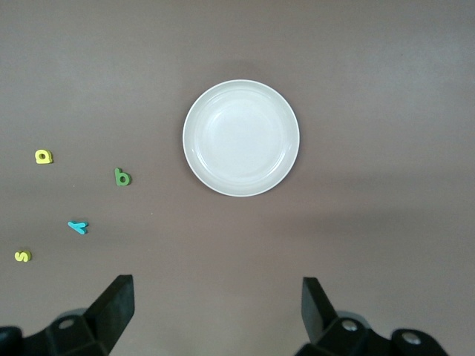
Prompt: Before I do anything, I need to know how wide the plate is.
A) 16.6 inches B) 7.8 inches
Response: B

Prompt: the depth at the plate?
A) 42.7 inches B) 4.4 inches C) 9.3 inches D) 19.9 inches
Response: D

